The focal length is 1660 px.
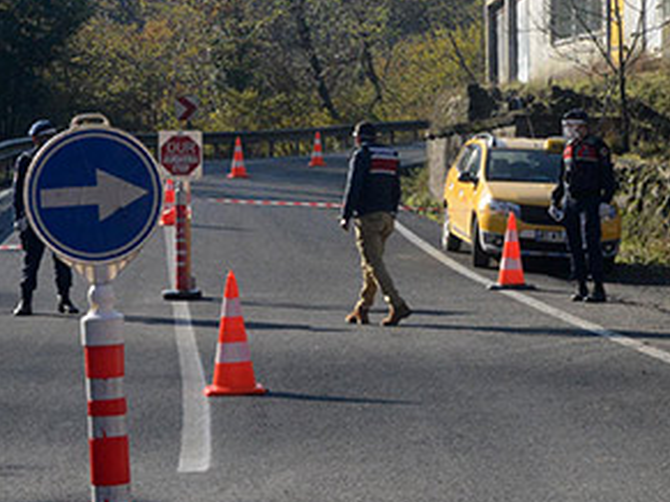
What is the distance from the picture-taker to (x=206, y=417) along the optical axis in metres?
10.1

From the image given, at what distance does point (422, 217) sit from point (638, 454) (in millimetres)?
21879

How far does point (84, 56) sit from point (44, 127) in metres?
41.7

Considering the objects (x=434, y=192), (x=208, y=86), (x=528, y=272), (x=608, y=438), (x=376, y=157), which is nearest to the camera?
(x=608, y=438)

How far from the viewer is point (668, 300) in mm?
17237

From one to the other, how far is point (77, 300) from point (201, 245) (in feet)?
19.3

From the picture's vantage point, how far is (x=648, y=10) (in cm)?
3790

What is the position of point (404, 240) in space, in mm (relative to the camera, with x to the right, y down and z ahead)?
(1049, -157, 25220)

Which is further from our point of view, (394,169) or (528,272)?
(528,272)

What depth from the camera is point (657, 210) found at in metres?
22.1

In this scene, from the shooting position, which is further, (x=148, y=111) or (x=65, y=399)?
(x=148, y=111)

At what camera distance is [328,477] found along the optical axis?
8094 mm

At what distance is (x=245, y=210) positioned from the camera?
2991cm

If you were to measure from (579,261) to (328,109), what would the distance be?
48615 mm

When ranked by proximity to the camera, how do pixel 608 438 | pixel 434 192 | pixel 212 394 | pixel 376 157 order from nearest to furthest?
pixel 608 438
pixel 212 394
pixel 376 157
pixel 434 192

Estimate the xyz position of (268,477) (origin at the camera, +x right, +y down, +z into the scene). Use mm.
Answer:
(-322, 1104, 8158)

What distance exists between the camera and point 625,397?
10365 mm

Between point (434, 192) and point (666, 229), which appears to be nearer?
point (666, 229)

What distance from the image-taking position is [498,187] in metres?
20.9

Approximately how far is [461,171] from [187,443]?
546 inches

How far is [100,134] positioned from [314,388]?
19.6ft

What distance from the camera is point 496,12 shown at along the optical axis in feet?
165

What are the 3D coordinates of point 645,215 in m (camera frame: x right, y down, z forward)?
(4.25, -0.49, 22.51)
